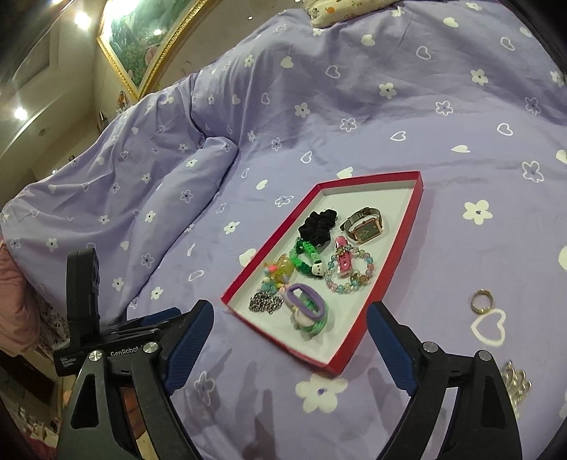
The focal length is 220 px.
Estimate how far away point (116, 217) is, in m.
0.601
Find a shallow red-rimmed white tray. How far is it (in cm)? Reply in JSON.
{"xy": [392, 192], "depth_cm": 30.9}
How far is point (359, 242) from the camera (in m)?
0.274
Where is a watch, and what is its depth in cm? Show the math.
Pixel: (369, 229)
Edge pixels: (346, 234), (381, 216)
Span in the image = sqrt((381 - 346)^2 + (234 - 216)^2) = 39 px
True span: about 5.1 cm
Depth = focal length * true span / span in the image = 220 * 5.1 / 39 = 28.8 cm
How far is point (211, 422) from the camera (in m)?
0.163
